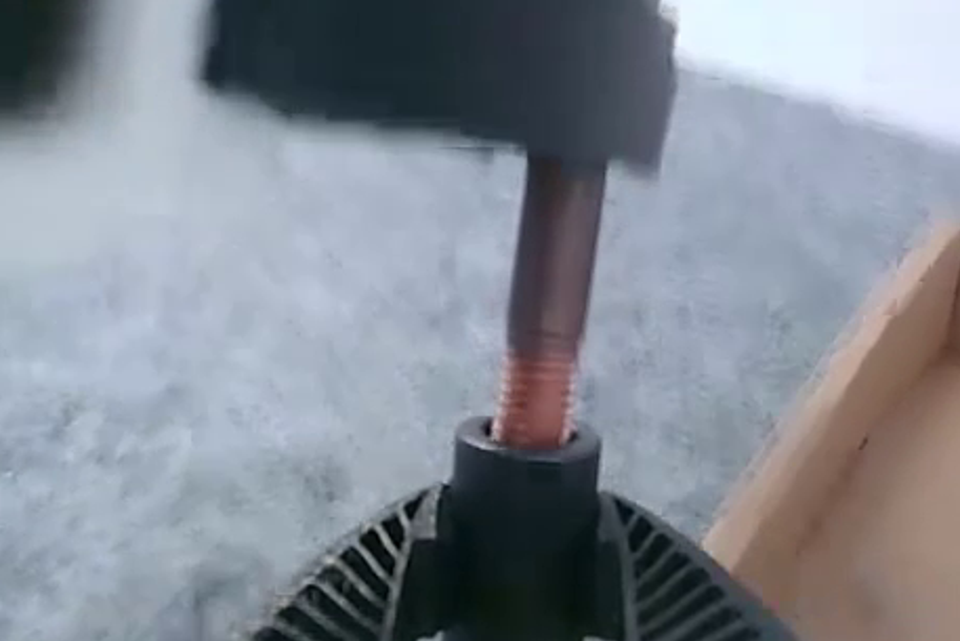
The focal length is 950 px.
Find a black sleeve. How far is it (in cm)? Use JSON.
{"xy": [515, 551], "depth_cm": 11.2}
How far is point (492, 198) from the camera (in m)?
0.31
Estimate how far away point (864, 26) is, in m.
0.39
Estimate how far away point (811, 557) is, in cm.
19.6
